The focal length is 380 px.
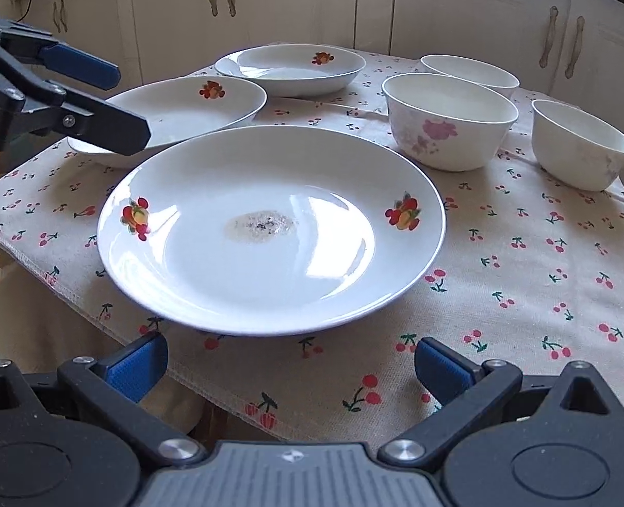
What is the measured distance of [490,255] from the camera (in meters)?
0.211

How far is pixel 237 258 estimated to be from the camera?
198 mm

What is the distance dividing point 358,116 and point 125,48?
113.4 centimetres

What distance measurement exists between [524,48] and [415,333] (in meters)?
0.771

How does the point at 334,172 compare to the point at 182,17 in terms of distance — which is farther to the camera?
the point at 182,17

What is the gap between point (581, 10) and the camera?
51.1 cm

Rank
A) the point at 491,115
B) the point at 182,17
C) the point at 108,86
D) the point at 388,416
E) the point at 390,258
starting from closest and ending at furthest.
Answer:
the point at 388,416 < the point at 390,258 < the point at 108,86 < the point at 491,115 < the point at 182,17

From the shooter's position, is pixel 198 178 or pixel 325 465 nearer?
pixel 325 465

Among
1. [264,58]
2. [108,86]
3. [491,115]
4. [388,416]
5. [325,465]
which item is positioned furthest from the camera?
[264,58]

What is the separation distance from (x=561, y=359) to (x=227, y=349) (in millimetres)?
160

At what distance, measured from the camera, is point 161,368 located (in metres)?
0.122

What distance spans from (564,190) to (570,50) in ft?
1.900

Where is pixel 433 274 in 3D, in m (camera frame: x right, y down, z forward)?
(0.065, 0.011, 0.199)

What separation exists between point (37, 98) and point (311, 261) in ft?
0.483

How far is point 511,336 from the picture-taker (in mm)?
167

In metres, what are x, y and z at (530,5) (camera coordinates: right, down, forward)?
(0.454, -0.501, 0.568)

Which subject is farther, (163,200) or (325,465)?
(163,200)

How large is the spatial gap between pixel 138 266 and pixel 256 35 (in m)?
0.913

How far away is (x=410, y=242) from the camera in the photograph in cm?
18.9

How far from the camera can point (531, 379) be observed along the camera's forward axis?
0.278 feet

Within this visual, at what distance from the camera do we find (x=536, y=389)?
7.9 centimetres

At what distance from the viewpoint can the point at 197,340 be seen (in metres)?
0.164

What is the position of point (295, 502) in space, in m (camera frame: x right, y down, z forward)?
(-0.002, 0.035, 0.045)
